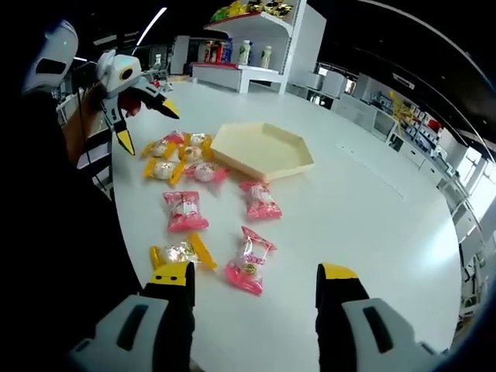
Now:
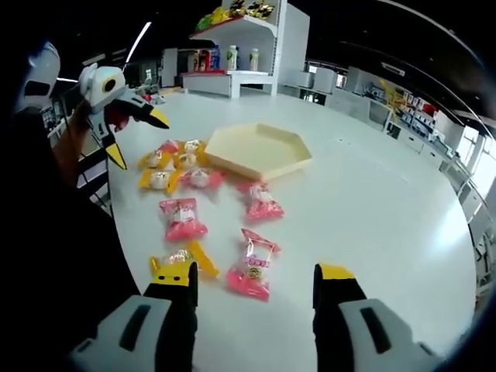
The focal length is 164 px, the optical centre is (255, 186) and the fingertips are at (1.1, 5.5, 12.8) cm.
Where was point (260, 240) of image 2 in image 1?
[258, 238]
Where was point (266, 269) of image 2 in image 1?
[261, 266]
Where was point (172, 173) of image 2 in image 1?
[177, 164]
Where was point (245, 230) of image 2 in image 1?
[245, 228]
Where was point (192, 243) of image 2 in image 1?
[193, 236]
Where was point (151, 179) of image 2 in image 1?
[156, 169]
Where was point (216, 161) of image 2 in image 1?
[221, 157]
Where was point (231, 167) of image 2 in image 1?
[235, 164]
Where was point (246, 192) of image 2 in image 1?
[247, 191]
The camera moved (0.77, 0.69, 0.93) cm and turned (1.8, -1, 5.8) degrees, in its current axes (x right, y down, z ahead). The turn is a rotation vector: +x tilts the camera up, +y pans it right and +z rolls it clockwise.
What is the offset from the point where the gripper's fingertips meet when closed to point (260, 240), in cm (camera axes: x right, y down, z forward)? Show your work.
Same point in image 1: (258, 238)
Lens distortion: small
Without the rotation = (258, 238) rotated by (-1.8, 1, -5.8) degrees = (266, 243)
Parallax in x = 266 - 260 = 6 px, too small to triangulate
Depth by eye ≈ 16.3 cm
Right of the camera = (x - centre x) × depth / focal length = (260 - 255) × 16.3 / 164 = 0.5 cm
Down from the camera = (y - centre y) × depth / focal length = (240 - 186) × 16.3 / 164 = 5.4 cm
From the fingertips = (right, down, depth) - fingertips = (0.5, 5.4, 16.3) - (1.1, 5.5, 12.8) = (-0.6, -0.1, 3.5) cm
Between the fingers? no
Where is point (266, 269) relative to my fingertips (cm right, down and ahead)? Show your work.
Same point in image 1: (261, 266)
Lens distortion: small
Without the rotation = (261, 266) rotated by (-1.8, 1, -5.8) degrees = (272, 271)
Parallax in x = 272 - 266 = 6 px, too small to triangulate
Depth by eye ≈ 14.6 cm
Right of the camera ≈ 1.1 cm
Down from the camera ≈ 8.1 cm
From the fingertips = (right, down, depth) - fingertips = (1.1, 8.1, 14.6) - (1.1, 5.5, 12.8) = (0.0, 2.6, 1.8) cm
Between the fingers? no
